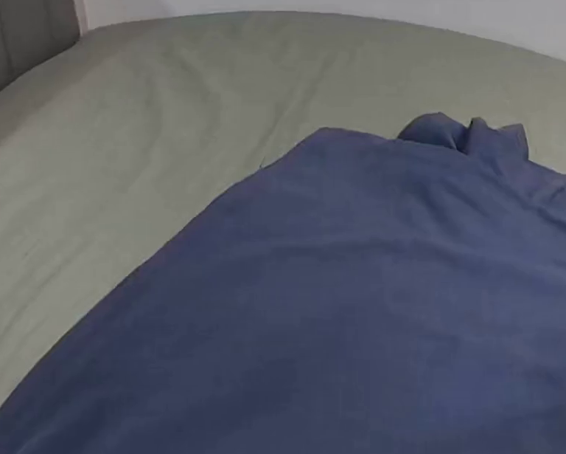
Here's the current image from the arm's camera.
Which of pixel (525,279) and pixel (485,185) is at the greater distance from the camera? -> pixel (485,185)
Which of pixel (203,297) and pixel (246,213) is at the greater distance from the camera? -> pixel (246,213)
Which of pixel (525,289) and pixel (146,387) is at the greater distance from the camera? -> pixel (525,289)
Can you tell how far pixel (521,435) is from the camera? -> 17.5 centimeters
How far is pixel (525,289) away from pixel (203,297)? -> 21.5 centimeters
